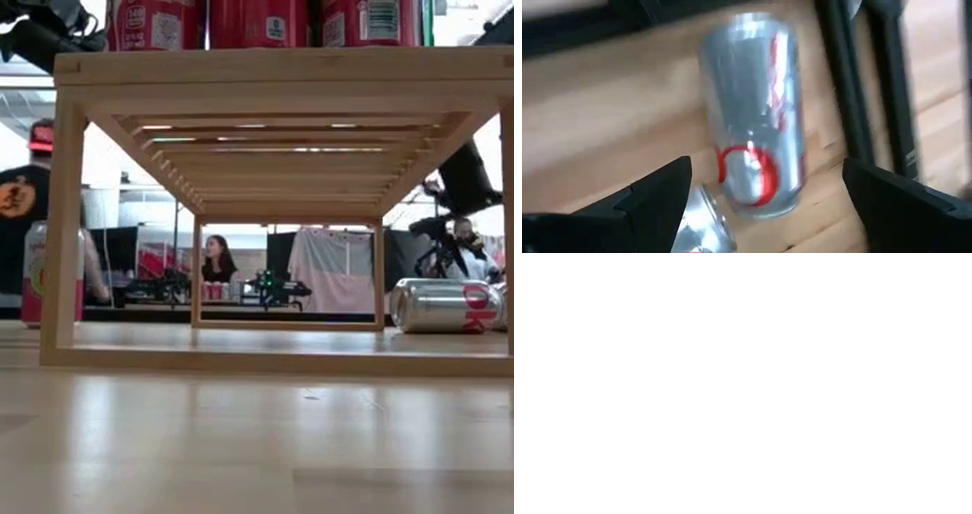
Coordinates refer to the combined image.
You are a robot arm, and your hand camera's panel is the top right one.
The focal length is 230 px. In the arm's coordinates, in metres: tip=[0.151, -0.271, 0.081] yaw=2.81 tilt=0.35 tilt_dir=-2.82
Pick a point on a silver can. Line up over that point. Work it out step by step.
Silver can: pixel (754, 116)
Where the gripper would land: (750, 146)
Offset right in the image ≈ 0.003 m
Offset up in the image ≈ 0.020 m
Image right, in the arm's axes = (cos(yaw), sin(yaw)) = (cos(2.81), sin(2.81)) = (-0.946, 0.326)
Image up, in the arm's axes = (-sin(yaw), cos(yaw)) = (-0.326, -0.946)
Move = offset right * image right + offset up * image up = 0.003 * (-0.946, 0.326) + 0.020 * (-0.326, -0.946) = (-0.009, -0.018) m
Target = tip + move = (0.151, -0.271) + (-0.009, -0.018) = (0.142, -0.289) m
Length of the move = sqrt((-0.009)^2 + (-0.018)^2) = 0.02012 m
Lined up to begin with (within 0.02 m)? 0.02012 >= 0.02, so no
